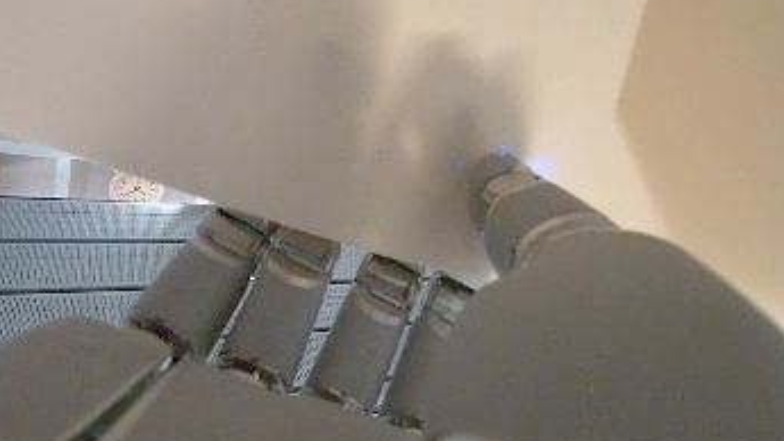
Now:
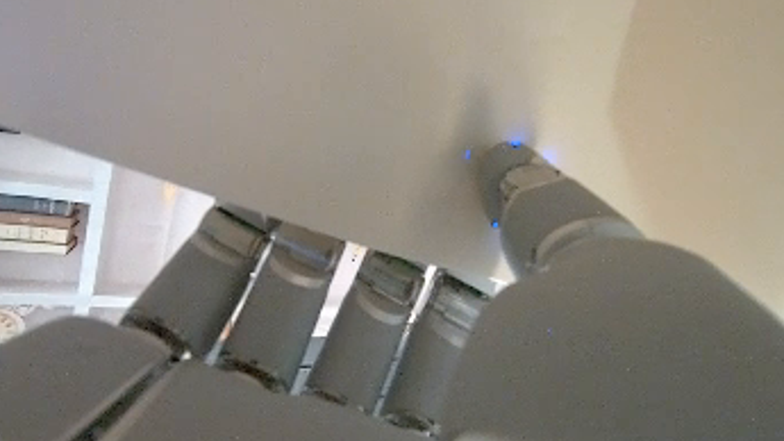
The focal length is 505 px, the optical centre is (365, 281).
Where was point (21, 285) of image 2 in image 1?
hidden
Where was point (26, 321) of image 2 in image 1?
hidden
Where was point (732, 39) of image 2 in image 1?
out of view
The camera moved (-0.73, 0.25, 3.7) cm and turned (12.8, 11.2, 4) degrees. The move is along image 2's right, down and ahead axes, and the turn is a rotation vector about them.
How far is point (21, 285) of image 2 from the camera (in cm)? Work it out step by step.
In image 1: hidden, so can't triangulate
Depth by eye ≈ 66.6 cm
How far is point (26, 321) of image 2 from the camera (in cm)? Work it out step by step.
In image 1: hidden, so can't triangulate
Depth by eye ≈ 69.1 cm
